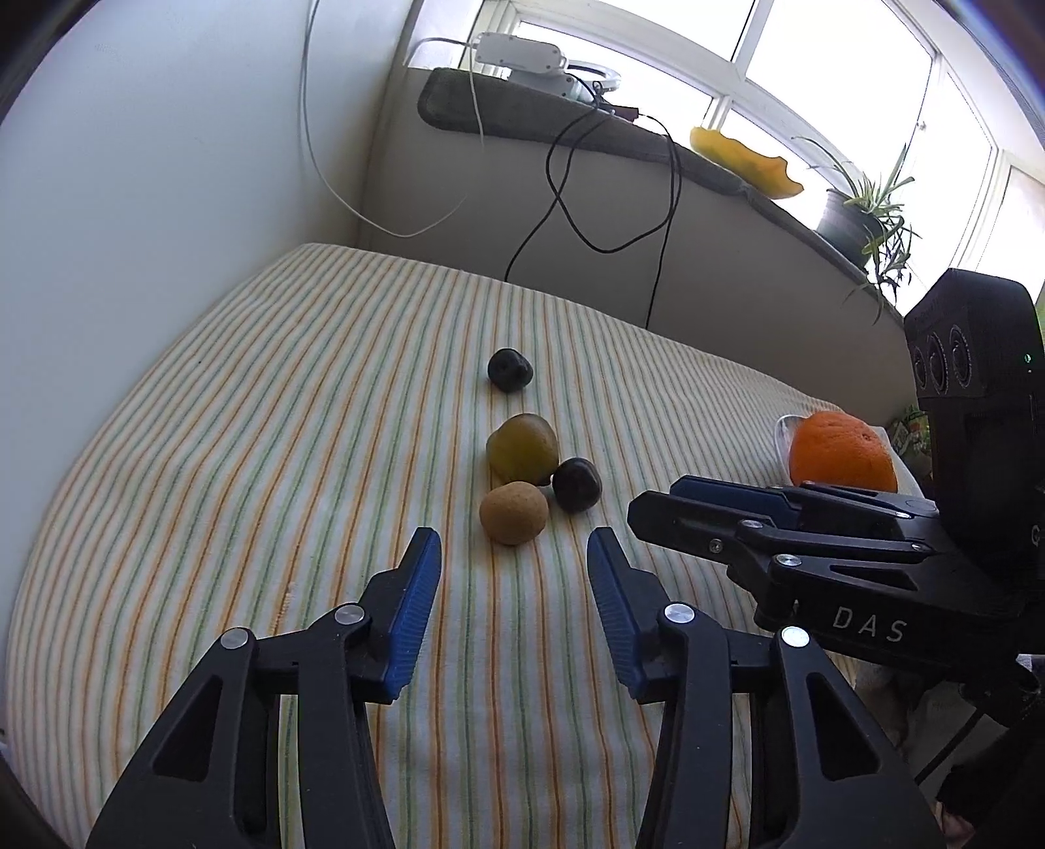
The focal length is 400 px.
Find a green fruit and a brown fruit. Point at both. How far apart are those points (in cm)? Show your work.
Green fruit: pixel (524, 446), depth ≈ 16.9 cm
Brown fruit: pixel (513, 511), depth ≈ 14.8 cm
Gap in the image plane ≈ 2.4 cm
Depth gap = 16.9 − 14.8 = 2.1 cm
Straight-line distance = √(gap in the image plane² + depth gap²) = √(2.4² + 2.1²) = 3.2 cm
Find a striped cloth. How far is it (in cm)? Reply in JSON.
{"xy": [324, 414], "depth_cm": 17.3}
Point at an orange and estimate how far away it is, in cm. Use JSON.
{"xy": [836, 449], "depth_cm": 16.4}
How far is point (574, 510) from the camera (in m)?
0.177
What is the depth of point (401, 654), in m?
0.074
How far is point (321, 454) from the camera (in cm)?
15.7
